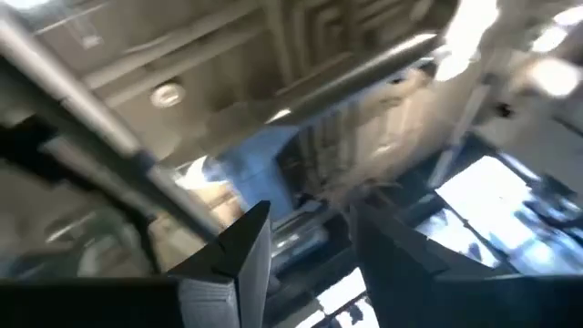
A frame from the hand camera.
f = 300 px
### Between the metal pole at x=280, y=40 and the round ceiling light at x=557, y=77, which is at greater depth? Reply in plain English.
The round ceiling light, I'd say.

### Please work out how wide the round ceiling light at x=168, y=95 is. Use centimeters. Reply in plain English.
That'd be about 11.6 cm.

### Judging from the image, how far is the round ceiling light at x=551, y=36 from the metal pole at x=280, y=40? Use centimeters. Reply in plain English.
About 228.2 cm.

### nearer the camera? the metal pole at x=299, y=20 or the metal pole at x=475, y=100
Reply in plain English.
Should be the metal pole at x=299, y=20.

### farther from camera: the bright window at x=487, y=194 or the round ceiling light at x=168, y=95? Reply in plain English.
The bright window.

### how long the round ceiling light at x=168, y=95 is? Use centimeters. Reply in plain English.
I'd guess 16.8 cm.

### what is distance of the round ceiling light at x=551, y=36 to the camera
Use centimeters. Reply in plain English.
Looks like 231.0 cm.

